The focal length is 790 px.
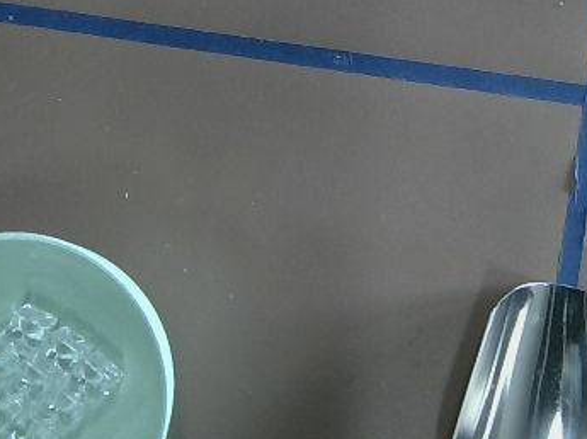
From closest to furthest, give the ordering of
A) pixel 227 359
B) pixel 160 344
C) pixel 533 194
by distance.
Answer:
pixel 160 344 < pixel 533 194 < pixel 227 359

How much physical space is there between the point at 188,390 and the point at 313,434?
2.54 inches

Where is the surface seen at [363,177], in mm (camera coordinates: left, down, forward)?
(-33, -20, 376)

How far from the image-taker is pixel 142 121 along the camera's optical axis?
388 mm

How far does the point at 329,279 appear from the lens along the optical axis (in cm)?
38.1

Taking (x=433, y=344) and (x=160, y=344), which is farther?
(x=433, y=344)

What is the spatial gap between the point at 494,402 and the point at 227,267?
138 millimetres

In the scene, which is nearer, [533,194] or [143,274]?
[533,194]

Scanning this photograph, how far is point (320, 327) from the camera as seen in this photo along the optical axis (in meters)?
0.382

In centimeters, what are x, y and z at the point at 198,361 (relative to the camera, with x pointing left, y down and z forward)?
(4.6, 6.8, 39.1)

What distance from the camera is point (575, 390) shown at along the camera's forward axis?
1.141ft

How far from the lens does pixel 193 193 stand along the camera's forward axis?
1.269 ft

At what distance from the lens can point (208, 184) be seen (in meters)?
0.386

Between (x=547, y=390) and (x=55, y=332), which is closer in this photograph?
(x=547, y=390)

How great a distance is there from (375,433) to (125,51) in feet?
0.724

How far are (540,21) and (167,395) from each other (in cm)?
23.8

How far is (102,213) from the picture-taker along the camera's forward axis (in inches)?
15.48

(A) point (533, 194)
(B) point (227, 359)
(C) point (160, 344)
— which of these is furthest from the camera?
(B) point (227, 359)

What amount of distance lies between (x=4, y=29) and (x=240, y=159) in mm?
136

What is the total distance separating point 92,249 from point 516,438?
217mm

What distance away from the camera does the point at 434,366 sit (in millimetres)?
376

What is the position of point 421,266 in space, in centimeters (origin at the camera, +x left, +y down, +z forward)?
(-6.1, 2.2, 37.4)

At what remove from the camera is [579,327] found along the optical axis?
352mm
